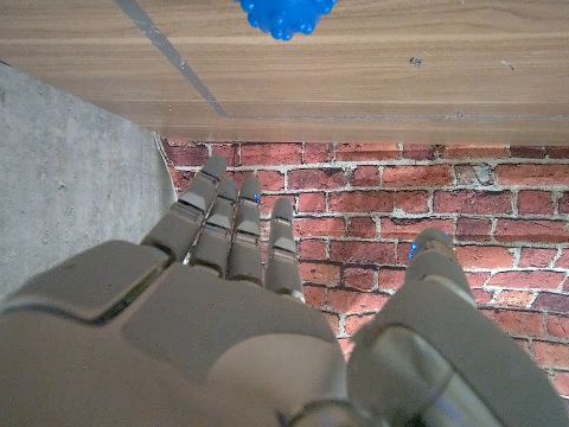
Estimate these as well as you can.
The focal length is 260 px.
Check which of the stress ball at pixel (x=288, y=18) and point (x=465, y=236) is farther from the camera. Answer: point (x=465, y=236)
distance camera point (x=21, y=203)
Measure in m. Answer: 0.331 m
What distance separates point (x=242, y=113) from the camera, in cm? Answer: 49.3 cm
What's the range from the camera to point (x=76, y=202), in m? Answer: 0.425 m
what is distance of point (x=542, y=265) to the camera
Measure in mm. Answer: 725 mm
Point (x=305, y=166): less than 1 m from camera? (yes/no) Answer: yes
